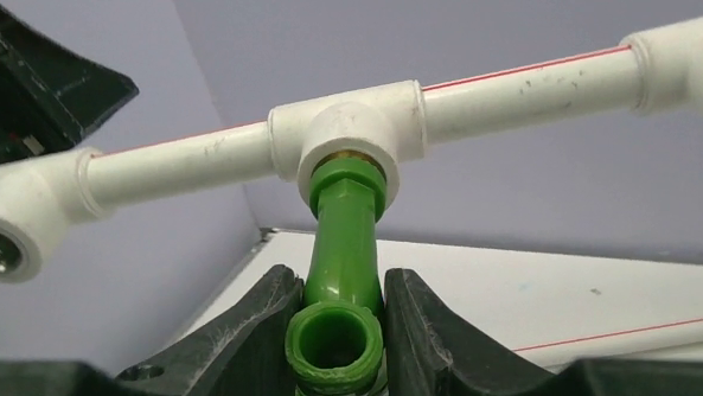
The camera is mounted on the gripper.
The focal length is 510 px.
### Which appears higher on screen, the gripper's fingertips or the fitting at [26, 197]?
the fitting at [26, 197]

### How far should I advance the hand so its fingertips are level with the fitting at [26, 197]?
around 6.0 centimeters

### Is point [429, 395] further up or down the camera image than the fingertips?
down

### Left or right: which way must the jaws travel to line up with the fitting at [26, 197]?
left

